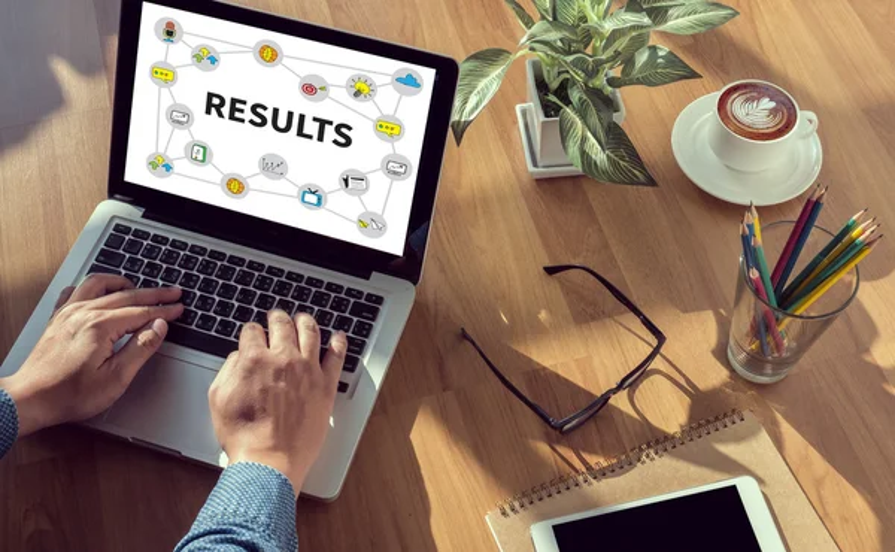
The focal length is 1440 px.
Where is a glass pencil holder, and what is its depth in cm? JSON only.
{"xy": [774, 324], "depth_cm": 122.5}
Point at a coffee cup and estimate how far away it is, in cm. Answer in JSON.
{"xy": [757, 126], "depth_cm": 135.0}
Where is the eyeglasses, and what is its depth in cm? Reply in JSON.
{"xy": [607, 394], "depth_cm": 126.4}
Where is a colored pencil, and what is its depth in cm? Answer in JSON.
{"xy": [800, 243], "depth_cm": 120.4}
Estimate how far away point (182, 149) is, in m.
1.294
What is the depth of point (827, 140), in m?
1.411
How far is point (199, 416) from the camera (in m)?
1.243
